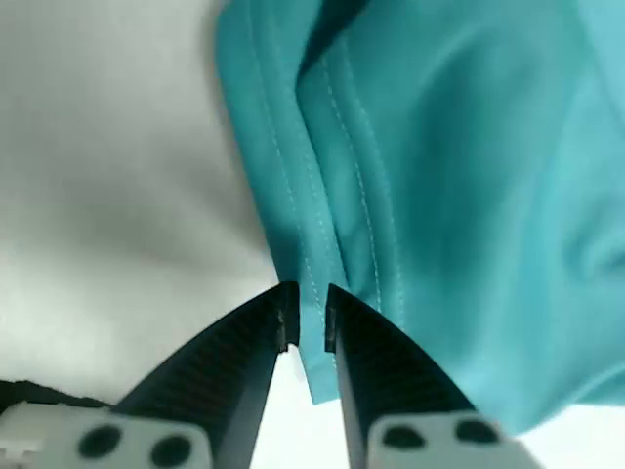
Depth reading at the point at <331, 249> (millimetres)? 128 mm.
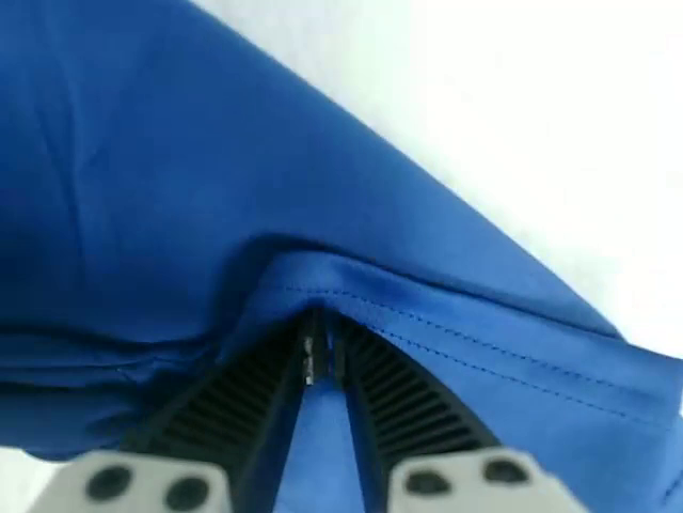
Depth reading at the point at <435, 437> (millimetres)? 86 mm.
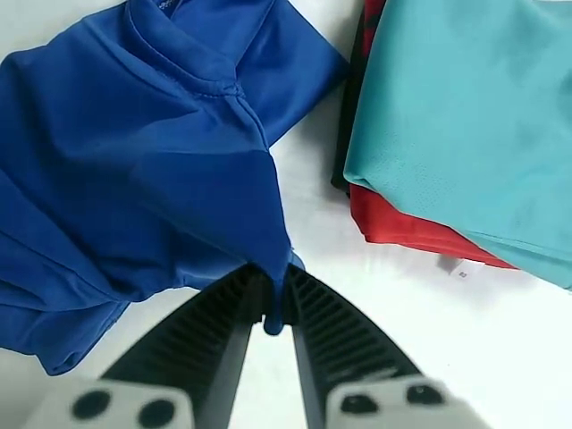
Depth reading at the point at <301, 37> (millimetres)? 225 mm.
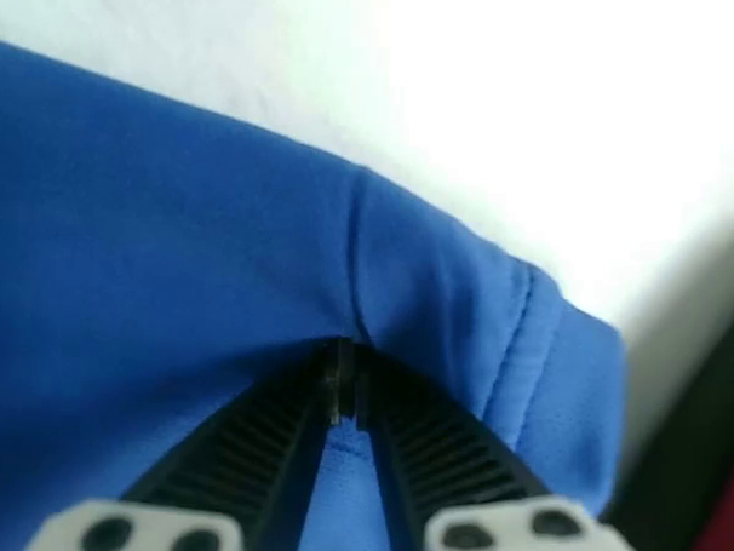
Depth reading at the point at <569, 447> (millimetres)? 109 mm.
